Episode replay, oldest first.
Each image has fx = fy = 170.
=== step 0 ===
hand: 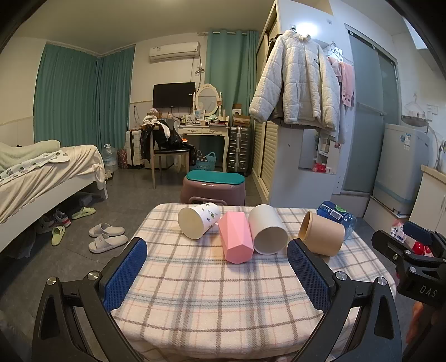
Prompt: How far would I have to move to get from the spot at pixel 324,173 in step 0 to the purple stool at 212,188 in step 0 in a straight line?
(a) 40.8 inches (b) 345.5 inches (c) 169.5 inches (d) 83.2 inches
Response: (a) 40.8 inches

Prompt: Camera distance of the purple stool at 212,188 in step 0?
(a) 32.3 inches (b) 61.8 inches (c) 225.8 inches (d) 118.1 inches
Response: (a) 32.3 inches

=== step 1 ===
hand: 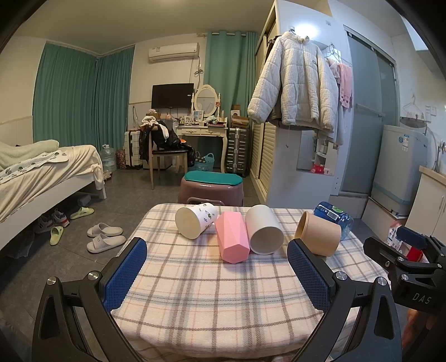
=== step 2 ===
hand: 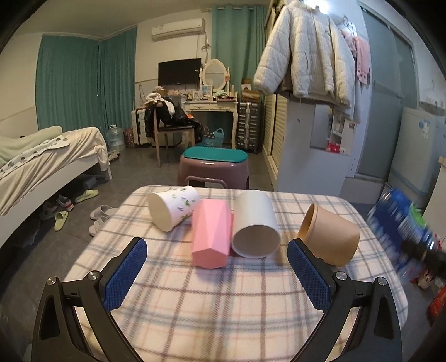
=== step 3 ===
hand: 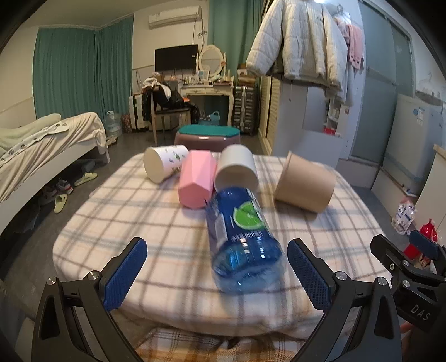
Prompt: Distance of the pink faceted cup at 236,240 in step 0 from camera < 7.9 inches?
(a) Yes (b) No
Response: (b) No

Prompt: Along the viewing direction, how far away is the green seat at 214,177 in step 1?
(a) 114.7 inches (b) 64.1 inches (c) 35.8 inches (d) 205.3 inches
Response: (c) 35.8 inches

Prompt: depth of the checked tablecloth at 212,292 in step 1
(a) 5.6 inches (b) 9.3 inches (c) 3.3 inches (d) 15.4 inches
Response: (b) 9.3 inches

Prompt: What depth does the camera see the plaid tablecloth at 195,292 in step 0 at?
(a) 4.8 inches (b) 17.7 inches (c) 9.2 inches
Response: (c) 9.2 inches

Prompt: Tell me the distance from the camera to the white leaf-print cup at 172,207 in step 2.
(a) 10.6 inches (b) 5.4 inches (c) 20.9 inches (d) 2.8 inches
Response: (a) 10.6 inches

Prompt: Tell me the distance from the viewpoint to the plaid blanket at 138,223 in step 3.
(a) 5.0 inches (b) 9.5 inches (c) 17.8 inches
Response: (b) 9.5 inches

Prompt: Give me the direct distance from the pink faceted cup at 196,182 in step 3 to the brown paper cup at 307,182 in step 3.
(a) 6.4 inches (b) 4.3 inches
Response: (a) 6.4 inches

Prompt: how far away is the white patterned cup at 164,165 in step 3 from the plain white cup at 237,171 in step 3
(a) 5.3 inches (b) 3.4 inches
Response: (a) 5.3 inches

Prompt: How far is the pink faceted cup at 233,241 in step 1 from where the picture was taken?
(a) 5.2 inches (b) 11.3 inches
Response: (b) 11.3 inches

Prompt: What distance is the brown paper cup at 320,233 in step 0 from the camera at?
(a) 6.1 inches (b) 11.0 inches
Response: (b) 11.0 inches

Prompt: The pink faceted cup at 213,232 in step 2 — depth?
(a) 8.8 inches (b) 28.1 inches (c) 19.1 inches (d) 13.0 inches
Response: (a) 8.8 inches

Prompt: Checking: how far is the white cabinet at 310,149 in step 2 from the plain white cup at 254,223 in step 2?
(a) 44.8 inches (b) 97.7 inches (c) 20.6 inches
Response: (a) 44.8 inches

